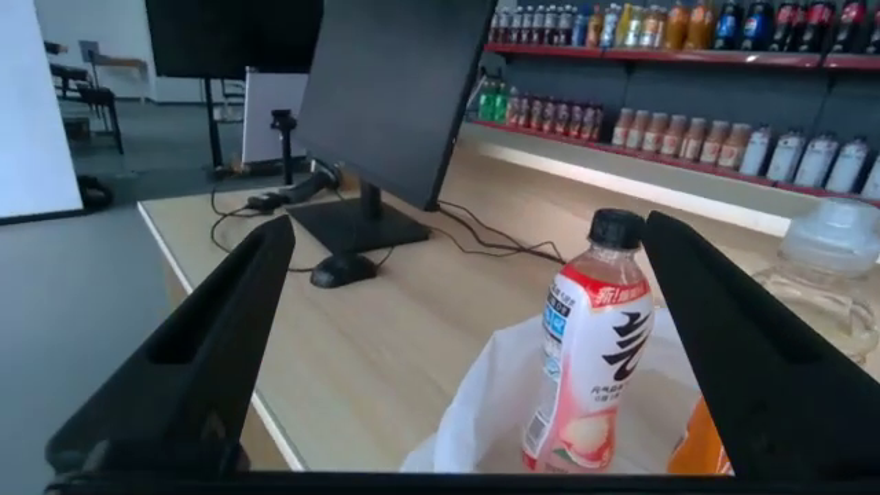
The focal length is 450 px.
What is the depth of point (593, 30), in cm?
201.8
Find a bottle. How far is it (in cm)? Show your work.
Position in the image: (600, 301)
Endpoints: (545, 335), (643, 351)
Span in the image = sqrt((643 - 545)^2 + (351 - 335)^2) = 99 px
True span ≈ 5.8 cm
Distance from the camera = focal length * true span / span in the image = 450 * 5.8 / 99 = 26.4 cm
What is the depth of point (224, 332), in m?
0.08
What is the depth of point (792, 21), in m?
1.57
